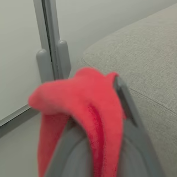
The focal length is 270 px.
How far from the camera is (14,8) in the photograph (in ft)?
2.323

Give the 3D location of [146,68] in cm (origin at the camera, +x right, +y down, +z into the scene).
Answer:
(11.0, -3.8, 49.9)

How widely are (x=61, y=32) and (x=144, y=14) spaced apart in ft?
1.492

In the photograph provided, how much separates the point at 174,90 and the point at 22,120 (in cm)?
62.5

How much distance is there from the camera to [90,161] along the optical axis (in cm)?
7.2

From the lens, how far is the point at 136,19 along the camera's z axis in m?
1.113

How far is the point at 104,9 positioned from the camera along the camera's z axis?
94.7cm

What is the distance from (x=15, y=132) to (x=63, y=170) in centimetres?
86.8

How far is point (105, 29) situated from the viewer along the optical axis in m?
1.001

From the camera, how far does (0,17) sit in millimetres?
693

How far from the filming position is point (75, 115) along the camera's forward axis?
0.079m

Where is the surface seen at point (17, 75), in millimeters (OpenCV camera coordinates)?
(-205, -38, 806)

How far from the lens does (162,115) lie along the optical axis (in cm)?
43.5

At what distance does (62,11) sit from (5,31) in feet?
0.638
